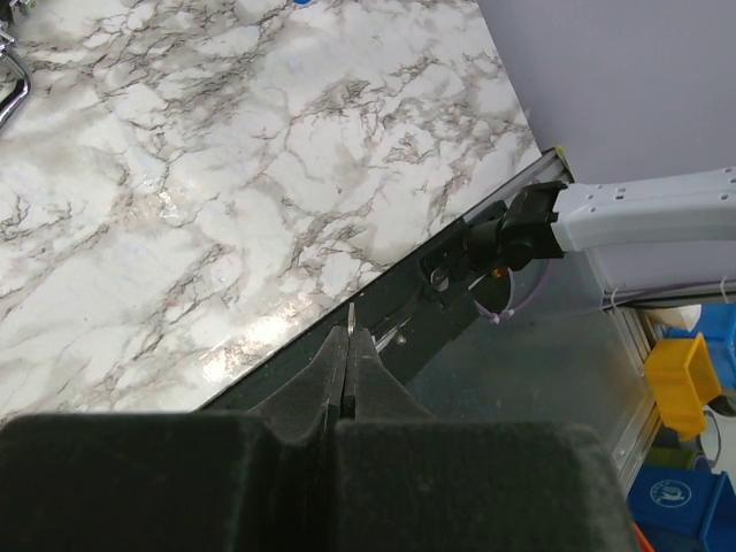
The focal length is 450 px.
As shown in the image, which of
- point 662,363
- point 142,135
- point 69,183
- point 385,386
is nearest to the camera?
point 385,386

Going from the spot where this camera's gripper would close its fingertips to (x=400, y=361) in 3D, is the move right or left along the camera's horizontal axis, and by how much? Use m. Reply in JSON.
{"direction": "right", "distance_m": 0.042}

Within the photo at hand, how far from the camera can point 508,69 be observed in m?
0.758

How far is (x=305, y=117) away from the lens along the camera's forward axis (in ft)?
1.634

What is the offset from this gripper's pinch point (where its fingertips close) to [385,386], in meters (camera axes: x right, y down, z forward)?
(0.009, 0.003, -0.055)

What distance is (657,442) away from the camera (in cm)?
236.3

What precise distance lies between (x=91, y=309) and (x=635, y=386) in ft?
2.982

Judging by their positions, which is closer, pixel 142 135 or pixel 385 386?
pixel 385 386

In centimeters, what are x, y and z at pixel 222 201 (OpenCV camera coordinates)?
(-14.3, -7.7, 43.3)

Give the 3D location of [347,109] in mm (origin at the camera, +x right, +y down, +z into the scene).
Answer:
(-28, -204, 534)

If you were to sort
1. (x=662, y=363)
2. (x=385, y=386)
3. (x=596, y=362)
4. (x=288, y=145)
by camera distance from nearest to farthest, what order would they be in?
(x=385, y=386) → (x=288, y=145) → (x=596, y=362) → (x=662, y=363)

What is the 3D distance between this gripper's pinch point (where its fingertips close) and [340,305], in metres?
0.354

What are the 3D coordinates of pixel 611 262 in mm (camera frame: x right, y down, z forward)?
(436, -34, 812)

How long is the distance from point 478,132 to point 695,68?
292mm

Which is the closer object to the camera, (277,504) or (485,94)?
(277,504)

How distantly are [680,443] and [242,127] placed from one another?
270.4cm

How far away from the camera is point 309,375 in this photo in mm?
100

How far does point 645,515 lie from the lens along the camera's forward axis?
190.4cm

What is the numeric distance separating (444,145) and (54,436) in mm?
639

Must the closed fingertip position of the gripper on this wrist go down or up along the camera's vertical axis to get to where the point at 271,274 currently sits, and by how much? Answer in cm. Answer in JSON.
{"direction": "up", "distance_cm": 2.6}

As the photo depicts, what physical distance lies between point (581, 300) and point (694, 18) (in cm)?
42.9

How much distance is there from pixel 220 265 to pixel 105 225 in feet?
0.328

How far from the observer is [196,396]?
399 millimetres

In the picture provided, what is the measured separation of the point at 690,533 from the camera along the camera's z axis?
5.756ft

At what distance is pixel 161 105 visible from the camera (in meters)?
0.410

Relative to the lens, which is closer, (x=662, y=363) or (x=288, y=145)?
(x=288, y=145)

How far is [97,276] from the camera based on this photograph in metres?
0.365
